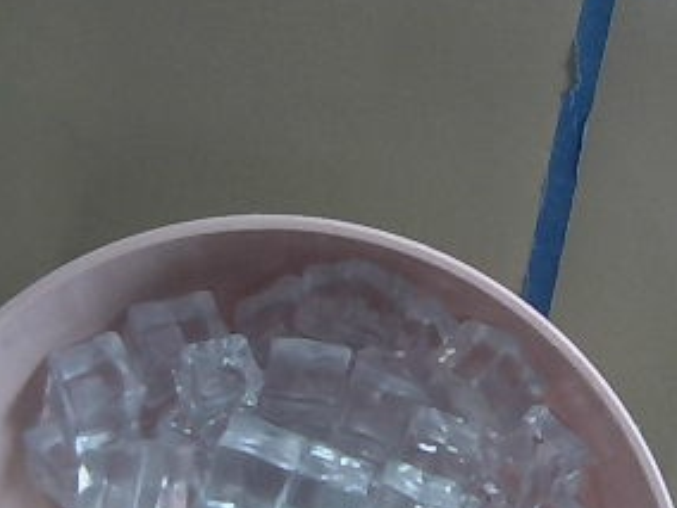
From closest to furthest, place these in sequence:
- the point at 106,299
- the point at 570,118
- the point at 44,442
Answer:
1. the point at 106,299
2. the point at 44,442
3. the point at 570,118

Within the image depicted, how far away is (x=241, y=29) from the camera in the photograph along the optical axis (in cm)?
36.3

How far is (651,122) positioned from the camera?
0.343 metres

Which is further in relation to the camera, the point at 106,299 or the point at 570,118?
the point at 570,118

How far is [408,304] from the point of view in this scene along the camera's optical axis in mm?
312

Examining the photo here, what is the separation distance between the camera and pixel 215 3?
0.364 meters

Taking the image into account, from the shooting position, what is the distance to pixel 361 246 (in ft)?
0.910

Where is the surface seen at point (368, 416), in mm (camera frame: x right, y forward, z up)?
(9, 310, -45)

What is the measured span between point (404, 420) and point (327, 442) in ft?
0.071

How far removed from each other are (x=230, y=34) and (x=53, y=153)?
0.070 m

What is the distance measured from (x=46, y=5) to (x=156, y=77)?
0.141 ft

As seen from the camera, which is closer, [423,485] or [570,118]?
[423,485]

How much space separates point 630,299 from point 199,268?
0.452ft

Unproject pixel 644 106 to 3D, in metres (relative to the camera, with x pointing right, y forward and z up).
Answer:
(0.098, 0.343, 0.047)

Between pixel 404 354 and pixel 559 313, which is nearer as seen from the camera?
pixel 404 354

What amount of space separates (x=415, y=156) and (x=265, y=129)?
50mm

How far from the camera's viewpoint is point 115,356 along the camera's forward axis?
0.318 meters

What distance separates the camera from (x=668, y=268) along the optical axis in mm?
345

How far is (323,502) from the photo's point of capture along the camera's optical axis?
305mm

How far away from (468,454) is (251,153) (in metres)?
0.123

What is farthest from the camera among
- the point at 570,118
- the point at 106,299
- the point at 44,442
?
the point at 570,118

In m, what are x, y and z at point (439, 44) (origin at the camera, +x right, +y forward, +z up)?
(0.032, 0.353, 0.068)

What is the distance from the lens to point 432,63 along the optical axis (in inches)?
13.91
